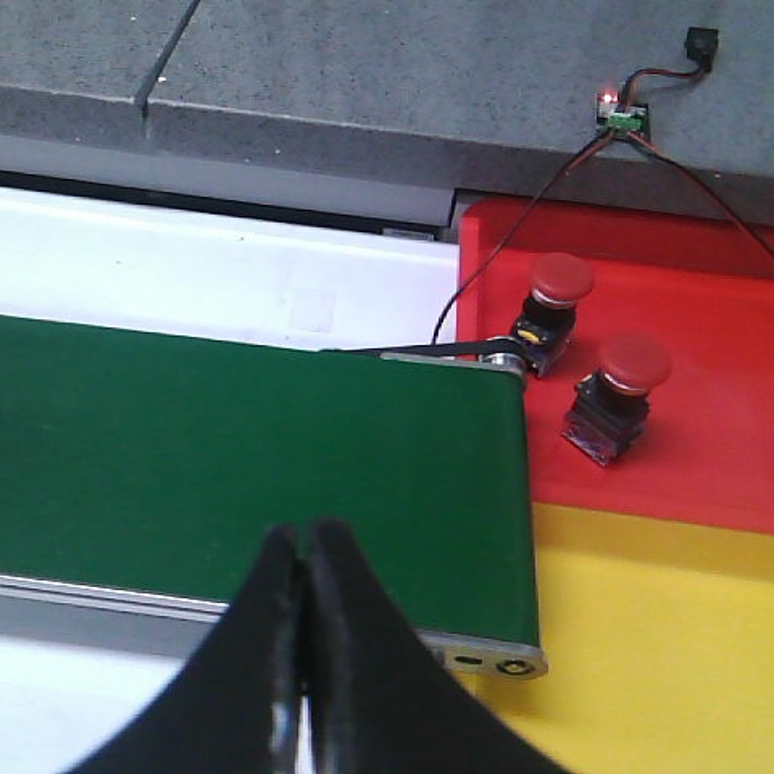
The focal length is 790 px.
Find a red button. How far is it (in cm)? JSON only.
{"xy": [636, 362], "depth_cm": 42.3}
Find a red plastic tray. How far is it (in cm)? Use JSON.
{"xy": [729, 452], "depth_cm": 48.0}
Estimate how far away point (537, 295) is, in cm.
46.9
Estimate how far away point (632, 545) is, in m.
0.427
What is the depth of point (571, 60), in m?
0.592
